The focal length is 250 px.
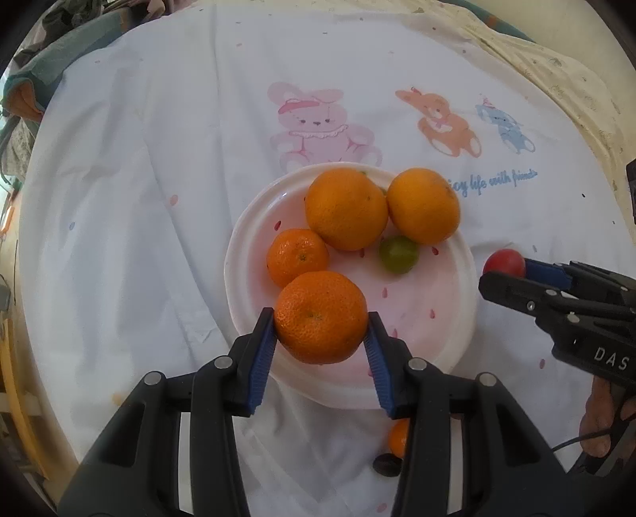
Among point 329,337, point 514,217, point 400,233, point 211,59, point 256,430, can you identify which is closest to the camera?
point 329,337

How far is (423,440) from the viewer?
0.044 metres

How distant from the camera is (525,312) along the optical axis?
96mm

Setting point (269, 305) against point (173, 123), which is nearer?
point (269, 305)

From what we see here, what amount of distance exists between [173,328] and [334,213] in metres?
0.139

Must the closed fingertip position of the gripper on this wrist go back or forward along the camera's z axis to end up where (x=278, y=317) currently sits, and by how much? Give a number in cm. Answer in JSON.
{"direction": "back", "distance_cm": 2.4}

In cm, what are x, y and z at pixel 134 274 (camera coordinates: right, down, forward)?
(-14.2, 1.5, 14.9)

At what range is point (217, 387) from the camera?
0.209 ft

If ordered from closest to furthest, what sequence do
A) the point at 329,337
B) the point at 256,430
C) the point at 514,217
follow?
the point at 329,337 → the point at 256,430 → the point at 514,217

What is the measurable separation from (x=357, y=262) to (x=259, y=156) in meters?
0.131

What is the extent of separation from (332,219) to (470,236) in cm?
14.7

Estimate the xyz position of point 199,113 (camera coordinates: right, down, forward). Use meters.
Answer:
(-0.134, -0.158, 0.217)

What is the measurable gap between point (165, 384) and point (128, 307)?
0.372 ft

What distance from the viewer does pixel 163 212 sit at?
17.6 cm

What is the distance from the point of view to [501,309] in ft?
0.590

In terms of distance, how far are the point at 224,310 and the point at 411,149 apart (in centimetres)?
23.9

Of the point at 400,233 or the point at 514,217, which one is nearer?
the point at 400,233

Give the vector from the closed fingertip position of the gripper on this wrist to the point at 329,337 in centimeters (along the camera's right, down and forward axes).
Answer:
(0.5, 0.0, -3.0)

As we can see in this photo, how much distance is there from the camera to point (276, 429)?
13.2 centimetres

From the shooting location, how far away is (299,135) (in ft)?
0.757

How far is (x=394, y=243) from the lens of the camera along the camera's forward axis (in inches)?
7.25

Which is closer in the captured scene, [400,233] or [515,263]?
[515,263]

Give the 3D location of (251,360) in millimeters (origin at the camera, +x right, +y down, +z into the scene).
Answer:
(-24, 37, 78)

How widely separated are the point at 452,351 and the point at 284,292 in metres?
0.131

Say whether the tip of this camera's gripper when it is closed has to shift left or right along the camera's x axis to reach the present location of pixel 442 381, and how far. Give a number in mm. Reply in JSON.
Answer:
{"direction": "right", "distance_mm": 41}

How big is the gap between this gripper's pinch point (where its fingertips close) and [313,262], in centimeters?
3.9

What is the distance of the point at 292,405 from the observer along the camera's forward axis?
14.2 centimetres
